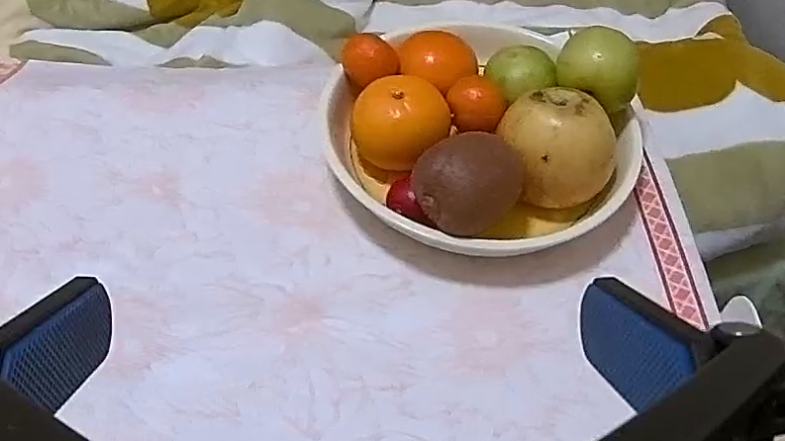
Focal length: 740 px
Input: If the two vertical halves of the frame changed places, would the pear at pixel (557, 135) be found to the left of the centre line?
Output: yes
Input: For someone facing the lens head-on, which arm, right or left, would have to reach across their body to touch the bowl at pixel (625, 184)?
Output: right
